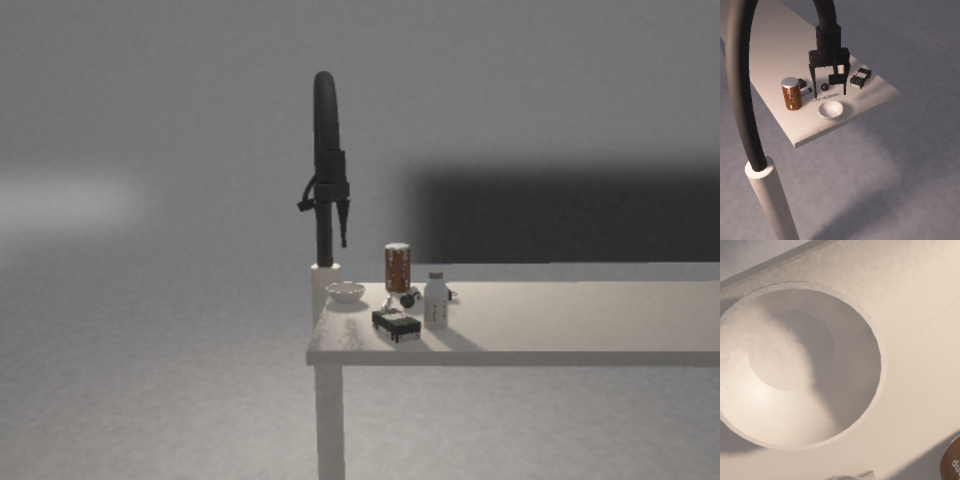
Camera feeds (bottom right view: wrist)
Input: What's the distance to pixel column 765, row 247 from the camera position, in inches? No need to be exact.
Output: Its depth is about 41 inches.
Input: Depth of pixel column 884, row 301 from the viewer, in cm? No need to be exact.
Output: 24 centimeters, roughly.
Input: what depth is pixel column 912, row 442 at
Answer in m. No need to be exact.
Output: Somewhere near 0.28 meters.
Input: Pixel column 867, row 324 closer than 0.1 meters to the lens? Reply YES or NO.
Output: NO
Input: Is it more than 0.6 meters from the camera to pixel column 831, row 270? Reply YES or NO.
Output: NO
